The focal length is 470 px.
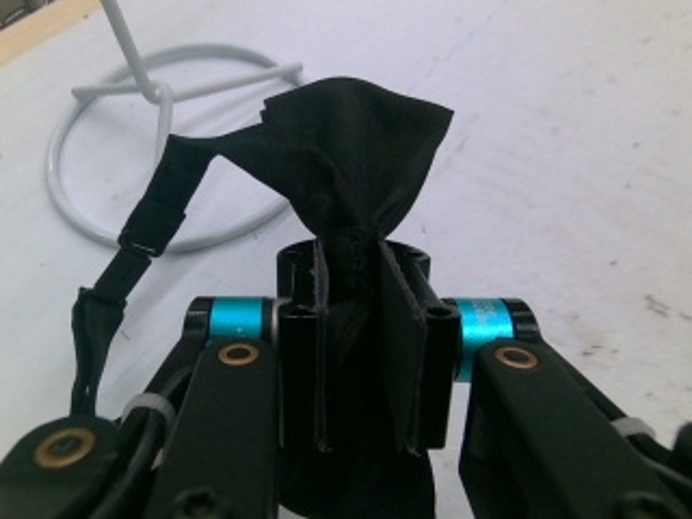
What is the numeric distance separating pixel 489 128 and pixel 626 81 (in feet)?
0.264

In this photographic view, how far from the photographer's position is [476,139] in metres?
0.226

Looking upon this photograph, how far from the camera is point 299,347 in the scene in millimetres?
78

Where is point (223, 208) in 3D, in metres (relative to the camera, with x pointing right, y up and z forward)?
(-0.054, 0.022, 0.201)

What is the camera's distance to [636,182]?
21.4 cm

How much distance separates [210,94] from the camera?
0.241m

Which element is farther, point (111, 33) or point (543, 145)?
point (111, 33)

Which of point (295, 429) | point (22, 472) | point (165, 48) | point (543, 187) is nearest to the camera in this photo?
point (22, 472)

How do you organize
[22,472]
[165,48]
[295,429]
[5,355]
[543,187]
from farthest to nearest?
1. [165,48]
2. [543,187]
3. [5,355]
4. [295,429]
5. [22,472]

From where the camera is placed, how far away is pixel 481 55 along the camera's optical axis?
0.259 meters

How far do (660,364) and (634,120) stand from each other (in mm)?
124

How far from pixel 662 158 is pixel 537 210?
0.067 meters

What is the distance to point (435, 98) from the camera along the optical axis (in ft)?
0.790

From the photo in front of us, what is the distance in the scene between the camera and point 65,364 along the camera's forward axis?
16.1cm

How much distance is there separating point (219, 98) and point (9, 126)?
11.1 centimetres

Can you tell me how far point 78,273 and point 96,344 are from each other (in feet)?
0.171

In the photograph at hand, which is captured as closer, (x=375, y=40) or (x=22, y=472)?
(x=22, y=472)

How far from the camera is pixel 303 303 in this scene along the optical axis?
8.4 centimetres

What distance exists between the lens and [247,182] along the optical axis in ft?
0.685

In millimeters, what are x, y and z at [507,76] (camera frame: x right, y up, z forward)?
(82, 95, 250)

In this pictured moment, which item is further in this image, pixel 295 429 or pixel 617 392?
pixel 617 392

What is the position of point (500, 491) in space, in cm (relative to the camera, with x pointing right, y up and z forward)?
(2.2, -3.3, 6.9)

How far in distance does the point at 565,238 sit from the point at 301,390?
0.505ft
